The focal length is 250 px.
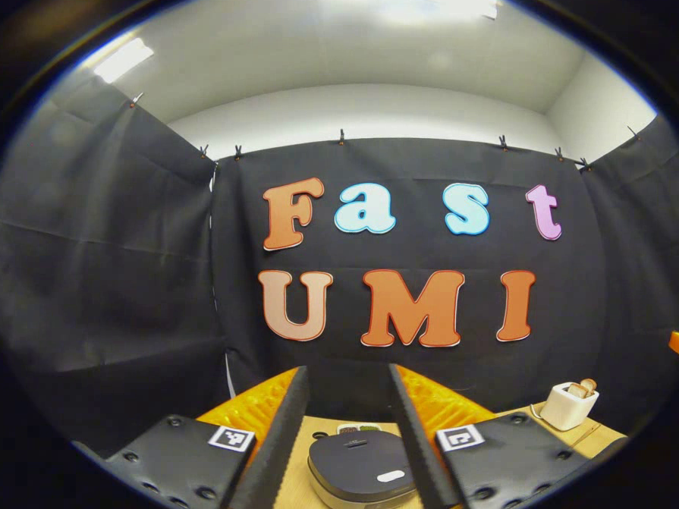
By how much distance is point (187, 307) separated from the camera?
2.548 ft

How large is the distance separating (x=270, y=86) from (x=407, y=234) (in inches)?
64.40

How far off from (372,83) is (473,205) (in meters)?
1.157

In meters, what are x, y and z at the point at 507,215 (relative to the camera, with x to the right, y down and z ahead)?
(0.675, -0.190, 0.800)

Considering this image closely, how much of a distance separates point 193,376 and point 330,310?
0.627 m

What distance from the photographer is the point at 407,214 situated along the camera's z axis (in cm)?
88.9

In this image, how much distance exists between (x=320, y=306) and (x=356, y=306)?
0.449ft

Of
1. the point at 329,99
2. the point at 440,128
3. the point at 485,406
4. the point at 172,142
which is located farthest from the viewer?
the point at 329,99

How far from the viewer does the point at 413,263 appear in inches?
33.21

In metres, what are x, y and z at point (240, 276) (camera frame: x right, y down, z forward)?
(-0.430, 0.104, 0.981)

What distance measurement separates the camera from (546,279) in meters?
0.711

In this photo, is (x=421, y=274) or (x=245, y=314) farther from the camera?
(x=245, y=314)

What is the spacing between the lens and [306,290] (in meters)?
0.902

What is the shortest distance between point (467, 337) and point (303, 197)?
89.6cm

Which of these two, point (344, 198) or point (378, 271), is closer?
point (378, 271)

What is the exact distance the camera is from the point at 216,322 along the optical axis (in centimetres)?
92.0

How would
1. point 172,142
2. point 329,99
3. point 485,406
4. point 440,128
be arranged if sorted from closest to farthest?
point 485,406 < point 172,142 < point 440,128 < point 329,99

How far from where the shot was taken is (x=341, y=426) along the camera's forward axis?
67.7 cm

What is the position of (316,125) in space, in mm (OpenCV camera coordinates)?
(-121, -768, 1100)

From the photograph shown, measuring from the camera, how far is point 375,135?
1.019 m

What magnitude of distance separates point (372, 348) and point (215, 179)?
1.145m

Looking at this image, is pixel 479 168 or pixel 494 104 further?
pixel 494 104

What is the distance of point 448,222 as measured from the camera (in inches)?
33.27
